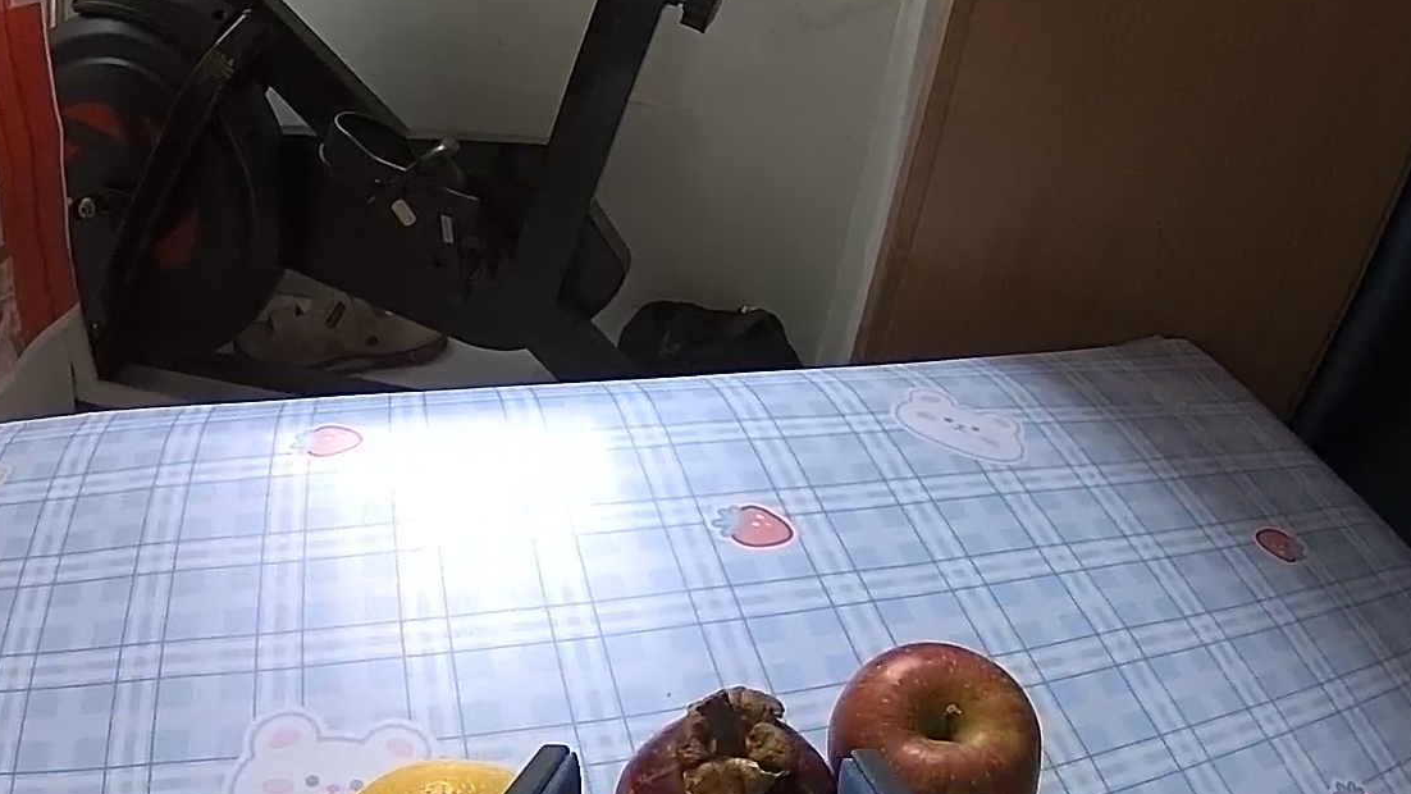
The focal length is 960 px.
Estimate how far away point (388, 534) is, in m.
0.339
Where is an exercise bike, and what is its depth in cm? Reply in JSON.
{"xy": [193, 197], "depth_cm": 91.7}
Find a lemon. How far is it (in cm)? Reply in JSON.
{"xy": [450, 781], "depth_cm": 21.2}
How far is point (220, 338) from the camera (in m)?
1.044
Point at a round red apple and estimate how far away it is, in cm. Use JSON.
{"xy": [954, 724], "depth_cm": 24.3}
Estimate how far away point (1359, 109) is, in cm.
43.2
